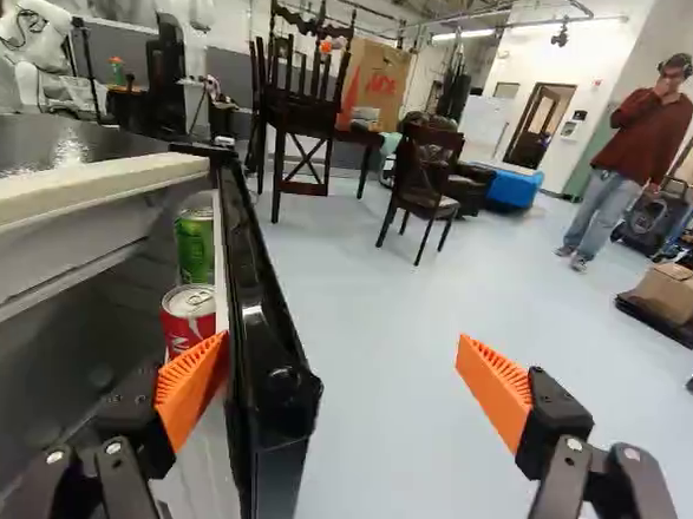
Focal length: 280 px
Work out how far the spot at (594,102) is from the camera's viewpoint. About 533.6 cm.
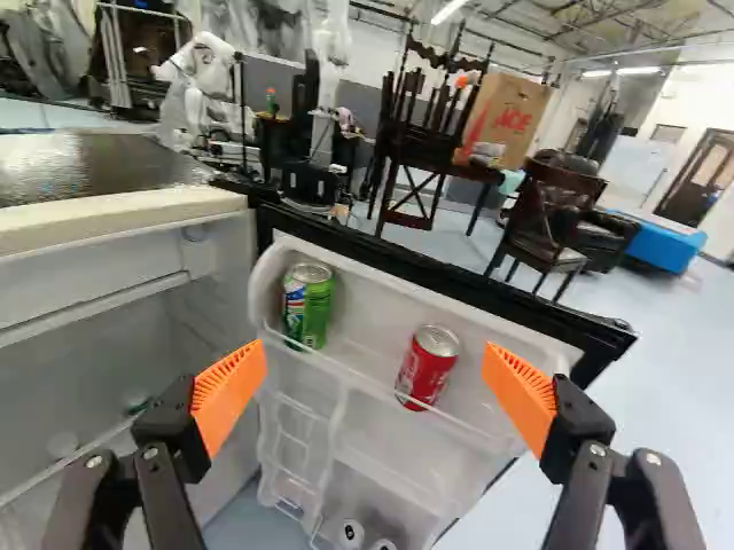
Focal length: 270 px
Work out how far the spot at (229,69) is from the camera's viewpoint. About 200.7 cm.
